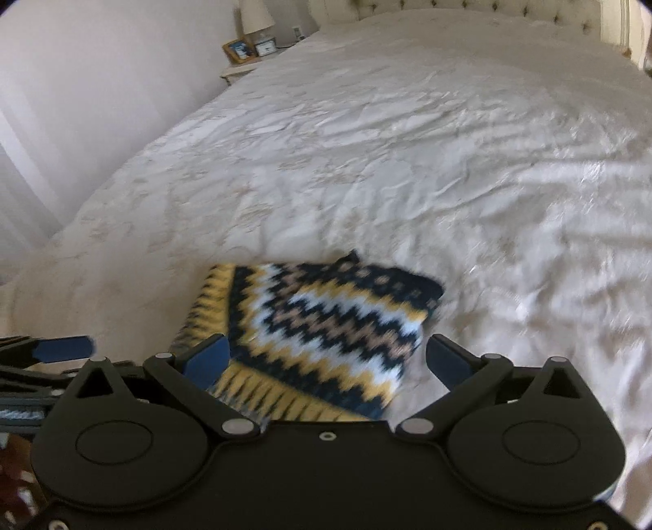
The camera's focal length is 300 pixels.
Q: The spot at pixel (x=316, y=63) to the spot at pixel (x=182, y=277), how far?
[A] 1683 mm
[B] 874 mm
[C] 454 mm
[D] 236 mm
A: [B]
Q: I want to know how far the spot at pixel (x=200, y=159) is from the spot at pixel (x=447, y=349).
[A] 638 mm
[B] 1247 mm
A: [A]
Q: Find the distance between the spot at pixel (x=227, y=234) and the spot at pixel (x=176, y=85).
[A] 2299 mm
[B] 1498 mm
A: [B]
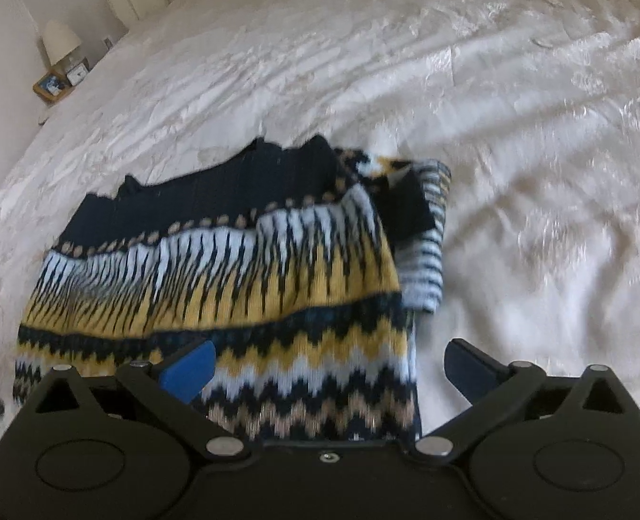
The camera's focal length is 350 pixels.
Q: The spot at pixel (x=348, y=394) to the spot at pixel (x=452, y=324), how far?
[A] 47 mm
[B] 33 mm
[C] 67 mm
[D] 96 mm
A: [C]
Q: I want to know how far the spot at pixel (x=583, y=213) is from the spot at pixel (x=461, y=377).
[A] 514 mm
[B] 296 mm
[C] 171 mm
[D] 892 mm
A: [C]
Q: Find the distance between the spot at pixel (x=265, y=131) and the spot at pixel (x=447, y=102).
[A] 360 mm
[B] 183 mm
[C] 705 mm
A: [B]
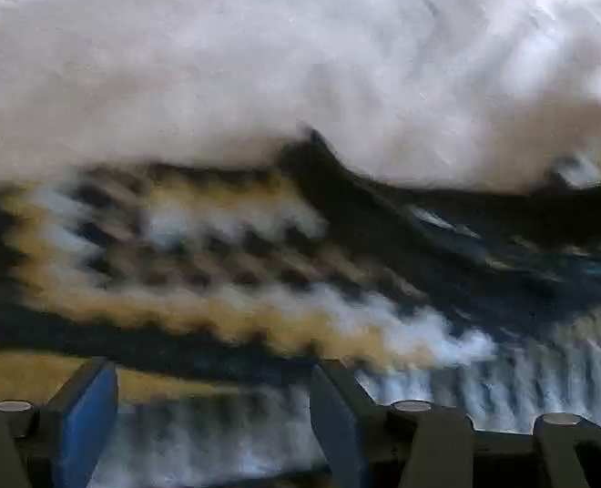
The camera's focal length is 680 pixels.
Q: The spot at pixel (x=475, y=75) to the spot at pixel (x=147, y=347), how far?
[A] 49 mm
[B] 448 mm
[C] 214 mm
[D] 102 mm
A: [C]
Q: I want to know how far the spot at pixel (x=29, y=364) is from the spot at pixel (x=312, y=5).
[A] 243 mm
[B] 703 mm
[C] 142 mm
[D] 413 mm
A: [A]
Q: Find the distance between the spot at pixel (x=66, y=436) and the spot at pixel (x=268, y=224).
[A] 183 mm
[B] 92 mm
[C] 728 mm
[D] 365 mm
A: [A]
